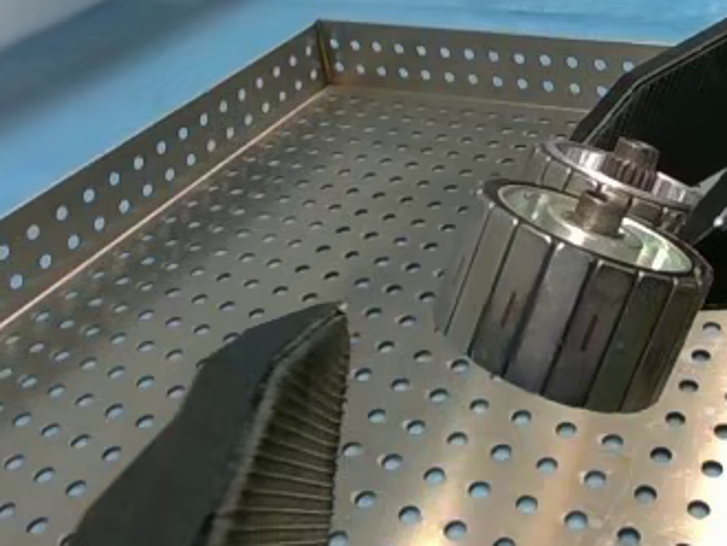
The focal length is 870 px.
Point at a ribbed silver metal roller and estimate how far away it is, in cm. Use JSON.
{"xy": [571, 298], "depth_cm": 10.8}
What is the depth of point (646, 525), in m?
0.241
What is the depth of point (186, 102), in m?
0.434
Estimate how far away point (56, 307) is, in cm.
35.3
